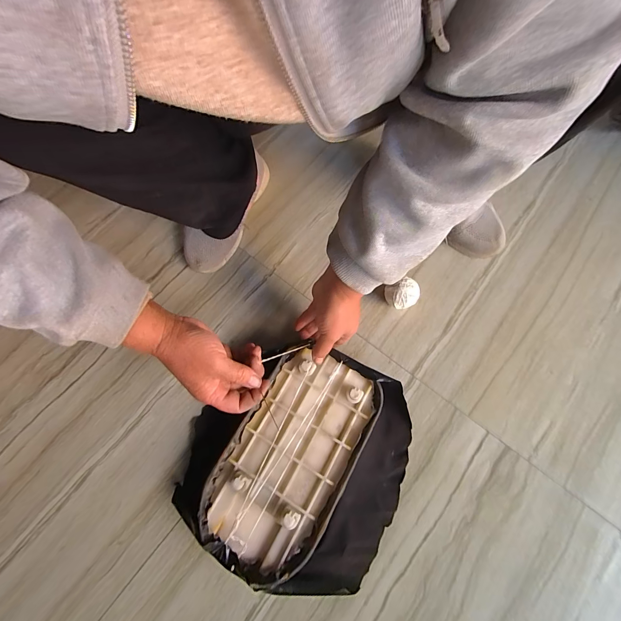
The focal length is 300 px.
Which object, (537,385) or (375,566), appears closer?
(375,566)

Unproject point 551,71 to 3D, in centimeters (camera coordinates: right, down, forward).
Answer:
(13.1, -13.1, 16.5)

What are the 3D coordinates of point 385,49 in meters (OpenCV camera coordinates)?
(0.039, -0.138, 0.160)

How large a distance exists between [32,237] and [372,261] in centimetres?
28.3

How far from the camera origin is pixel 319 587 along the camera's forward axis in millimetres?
360

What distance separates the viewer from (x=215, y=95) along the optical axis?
0.168 metres

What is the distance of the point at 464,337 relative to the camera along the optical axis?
47.2 centimetres

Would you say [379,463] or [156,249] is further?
[156,249]

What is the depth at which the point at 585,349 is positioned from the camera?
45.7cm

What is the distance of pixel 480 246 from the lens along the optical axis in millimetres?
488

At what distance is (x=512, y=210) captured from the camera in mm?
542

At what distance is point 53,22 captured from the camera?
113 millimetres

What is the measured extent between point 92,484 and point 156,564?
0.141 m

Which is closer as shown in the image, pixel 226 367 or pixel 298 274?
pixel 226 367

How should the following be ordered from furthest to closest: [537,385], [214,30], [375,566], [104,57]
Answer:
[537,385], [375,566], [214,30], [104,57]

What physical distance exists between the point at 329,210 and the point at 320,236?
5.5cm

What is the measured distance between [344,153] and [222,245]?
0.304 metres

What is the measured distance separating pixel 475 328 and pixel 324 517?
347 millimetres

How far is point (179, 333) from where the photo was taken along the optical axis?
30.6 centimetres

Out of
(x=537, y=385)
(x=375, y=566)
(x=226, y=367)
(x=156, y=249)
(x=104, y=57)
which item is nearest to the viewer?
(x=104, y=57)

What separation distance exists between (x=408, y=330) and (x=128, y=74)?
0.438m

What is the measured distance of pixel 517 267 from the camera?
19.80 inches

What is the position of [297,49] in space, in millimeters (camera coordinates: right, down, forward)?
(-7, -136, 157)
